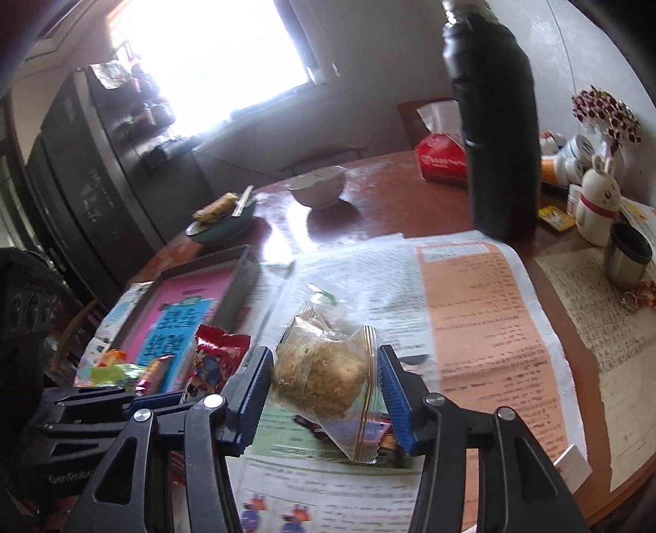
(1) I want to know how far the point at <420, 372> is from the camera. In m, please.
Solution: ~0.174 metres.
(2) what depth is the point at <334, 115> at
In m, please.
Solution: ~1.096 metres.
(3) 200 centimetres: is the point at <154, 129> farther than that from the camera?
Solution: No.
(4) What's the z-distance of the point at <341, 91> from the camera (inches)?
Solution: ~39.5 inches.
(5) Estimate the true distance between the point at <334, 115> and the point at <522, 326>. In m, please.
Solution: ~1.322 metres.
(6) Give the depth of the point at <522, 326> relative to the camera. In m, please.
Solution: ~0.165 metres.
